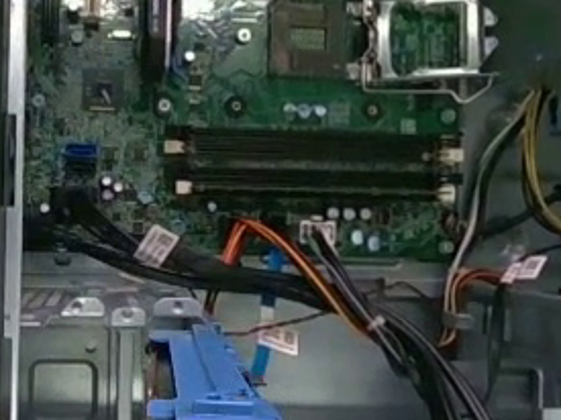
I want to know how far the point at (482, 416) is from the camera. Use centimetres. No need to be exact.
37
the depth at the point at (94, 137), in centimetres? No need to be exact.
42
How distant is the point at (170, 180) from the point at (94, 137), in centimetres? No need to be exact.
5
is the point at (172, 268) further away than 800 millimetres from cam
nope
